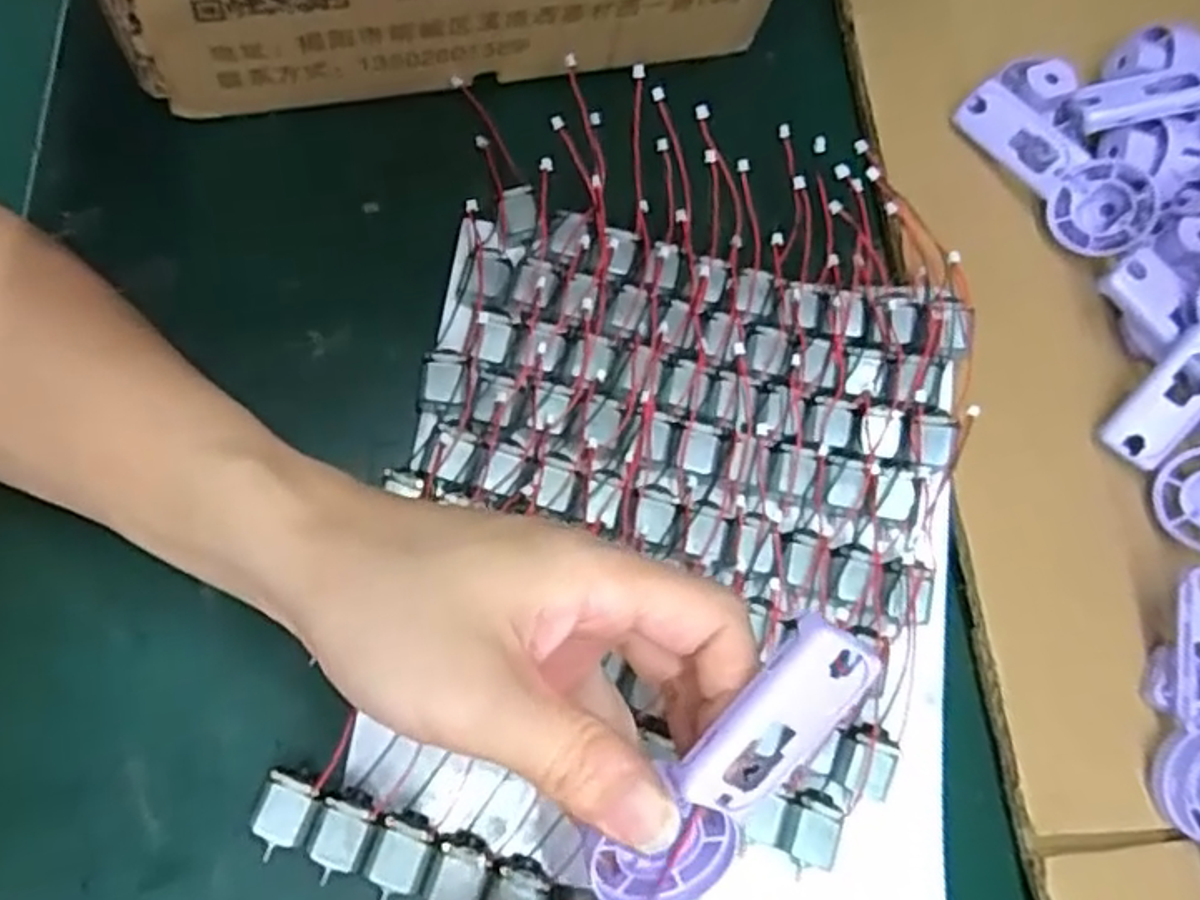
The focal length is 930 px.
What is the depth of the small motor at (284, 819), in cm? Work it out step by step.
Opposite edges: (299, 777), (267, 858)
True span ~ 2.8 cm
Apparent span = sqrt((299 - 267)**2 + (858 - 777)**2) = 87 px
Depth = focal length * true span / apparent span = 930 * 2.8 / 87 = 29.9 cm
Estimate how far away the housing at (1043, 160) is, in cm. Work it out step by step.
Opposite edges: (995, 73), (1142, 241)
True span ~ 9.8 cm
Apparent span = sqrt((1142 - 995)**2 + (241 - 73)**2) = 223 px
Depth = focal length * true span / apparent span = 930 * 9.8 / 223 = 40.9 cm
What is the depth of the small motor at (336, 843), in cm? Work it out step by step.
Opposite edges: (347, 800), (323, 879)
True span ~ 2.7 cm
Apparent span = sqrt((347 - 323)**2 + (879 - 800)**2) = 83 px
Depth = focal length * true span / apparent span = 930 * 2.7 / 83 = 30.3 cm
